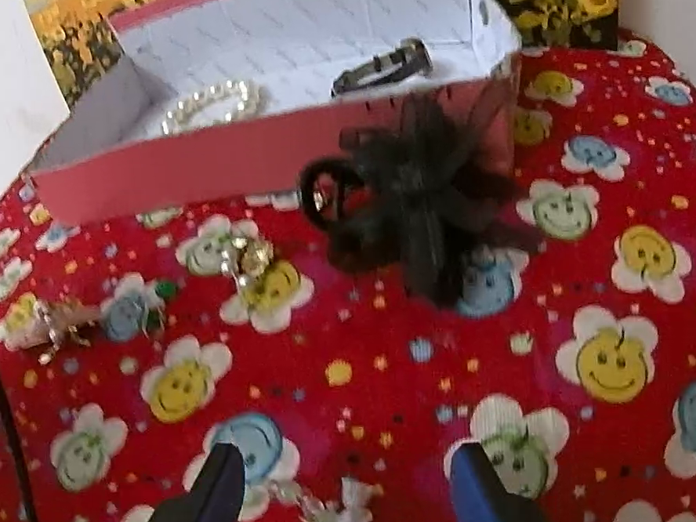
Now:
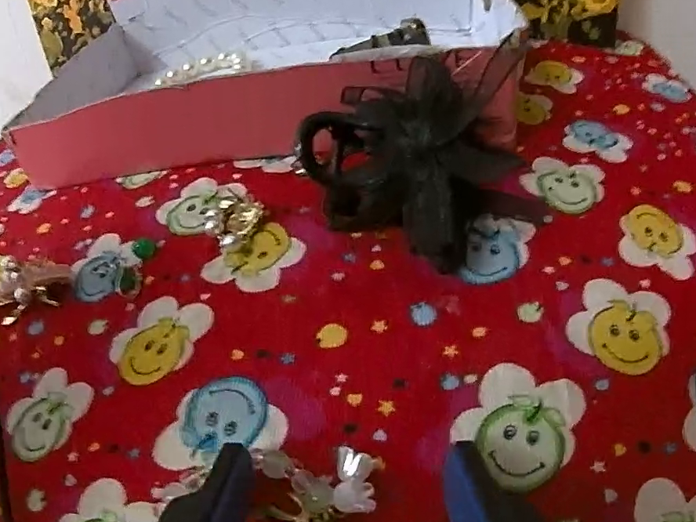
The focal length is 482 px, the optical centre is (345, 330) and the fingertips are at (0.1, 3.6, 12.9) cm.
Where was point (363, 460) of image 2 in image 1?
[363, 488]
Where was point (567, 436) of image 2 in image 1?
[550, 462]
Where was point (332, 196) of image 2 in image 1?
[334, 241]
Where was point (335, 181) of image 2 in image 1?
[335, 227]
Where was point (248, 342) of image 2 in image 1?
[264, 380]
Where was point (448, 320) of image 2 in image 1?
[444, 355]
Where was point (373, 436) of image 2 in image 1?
[374, 466]
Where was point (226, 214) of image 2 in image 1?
[239, 254]
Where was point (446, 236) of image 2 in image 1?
[437, 279]
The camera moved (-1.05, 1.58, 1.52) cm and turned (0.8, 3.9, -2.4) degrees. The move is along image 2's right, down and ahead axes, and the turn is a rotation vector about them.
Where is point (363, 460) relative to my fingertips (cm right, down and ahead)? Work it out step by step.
In image 1: (363, 488)
Lens distortion: small
With the camera's turn undone = (363, 488) rotated by (-0.8, -3.9, 2.4) degrees = (323, 495)
Disparity in x = 323 - 363 = -40 px
Pixels from centre = 323 - 345 = -22 px
Depth = (focal length · move right - pixels from centre · move ahead) / disparity = (482 · (-1.05) - (-22) · 1.52) / (-40) = (-506.1 - (-33.44)) / (-40) = -472.66 / (-40) = 11.8 cm
Right of the camera = (x - centre x) · depth / focal length = (363 - 345) · 11.8 / 482 = 0.4 cm
Down from the camera = (y - centre y) · depth / focal length = (460 - 330) · 11.8 / 482 = 3.2 cm
Offset = (right, down, depth) - fingertips = (0.4, 3.2, 11.8) - (0.1, 3.6, 12.9) = (0.3, -0.4, -1.1) cm
Between the fingers? yes
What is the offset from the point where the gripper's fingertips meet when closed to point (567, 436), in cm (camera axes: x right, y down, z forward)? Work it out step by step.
In image 1: (550, 462)
Lens distortion: significant, but it mostly cancels in the depth
With the camera's turn undone = (550, 462) rotated by (-0.8, -3.9, 2.4) degrees = (507, 473)
Disparity in x = 507 - 567 = -60 px
Pixels from centre = 507 - 345 = 162 px
Depth = (focal length · move right - pixels from centre · move ahead) / disparity = (482 · (-1.05) - 162 · 1.52) / (-60) = (-506.1 - 246.24) / (-60) = -752.34 / (-60) = 12.5 cm
Right of the camera ≈ 6.3 cm
Down from the camera ≈ 3.0 cm
Offset = (right, down, depth) - fingertips = (6.3, 3.0, 12.5) - (0.1, 3.6, 12.9) = (6.2, -0.6, -0.4) cm
Between the fingers? no
